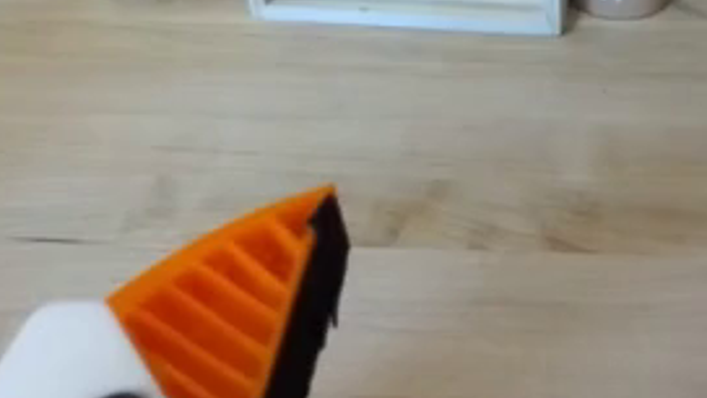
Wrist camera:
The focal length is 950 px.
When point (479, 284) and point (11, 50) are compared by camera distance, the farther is point (11, 50).
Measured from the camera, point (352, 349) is 37.8 cm away.
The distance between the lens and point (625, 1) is 52.0 cm.
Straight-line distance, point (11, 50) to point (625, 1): 34.4 cm.
